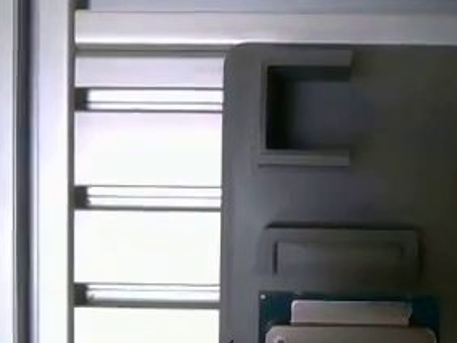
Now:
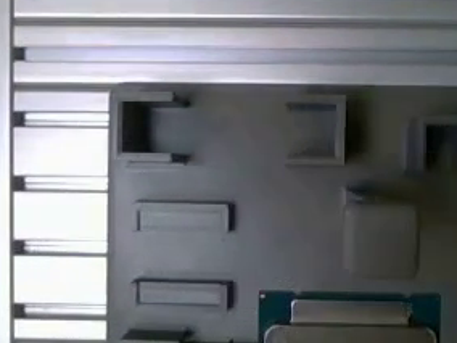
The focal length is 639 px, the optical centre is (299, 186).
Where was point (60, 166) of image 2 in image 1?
[144, 172]
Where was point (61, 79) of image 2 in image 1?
[148, 38]
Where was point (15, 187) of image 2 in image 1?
[75, 202]
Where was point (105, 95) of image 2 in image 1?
[218, 63]
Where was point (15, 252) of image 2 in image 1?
[74, 296]
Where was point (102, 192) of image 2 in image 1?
[211, 210]
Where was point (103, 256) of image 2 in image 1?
[212, 309]
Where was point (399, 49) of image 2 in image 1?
out of view
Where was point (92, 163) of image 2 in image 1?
[196, 168]
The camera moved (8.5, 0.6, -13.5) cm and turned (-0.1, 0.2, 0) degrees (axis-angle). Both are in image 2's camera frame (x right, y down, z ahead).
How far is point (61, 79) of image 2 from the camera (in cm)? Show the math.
Match in image 1: (148, 38)
Lens distortion: small
With the camera's turn undone = (148, 38) rotated by (0.1, -0.2, 0) degrees = (146, 37)
Parallax in x = 146 − 61 = 85 px
Pixels from centre = 146 − 299 = -153 px
Depth = (focal length × move right − pixels from centre × move ahead) / parallax = (639 × 8.5 − (-153) × (-13.5)) / 85 = (5431.5 − 2065.5) / 85 = 3366 / 85 = 39.6 cm
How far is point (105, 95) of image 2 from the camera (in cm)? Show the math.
Match in image 1: (218, 63)
Lens distortion: small
With the camera's turn undone = (218, 63) rotated by (0.1, -0.2, 0) degrees = (216, 62)
Parallax in x = 216 − 105 = 111 px
Pixels from centre = 216 − 299 = -83 px
Depth = (focal length × move right − pixels from centre × move ahead) / parallax = (639 × 8.5 − (-83) × (-13.5)) / 111 = (5431.5 − 1120.5) / 111 = 4311 / 111 = 38.8 cm
